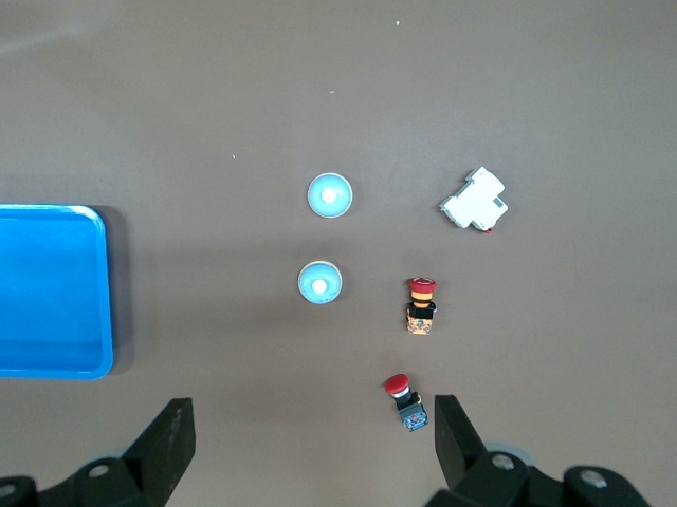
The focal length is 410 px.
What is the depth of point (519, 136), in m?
0.571
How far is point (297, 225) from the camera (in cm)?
60.1
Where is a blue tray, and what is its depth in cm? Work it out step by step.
Location: (55, 303)
Opposite edges: (56, 205), (56, 378)
Apparent size = 378 - 205 = 173 px
True size: about 26.3 cm
Depth = focal length * true size / apparent size = 410 * 26.3 / 173 = 62.3 cm
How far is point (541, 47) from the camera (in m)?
0.554
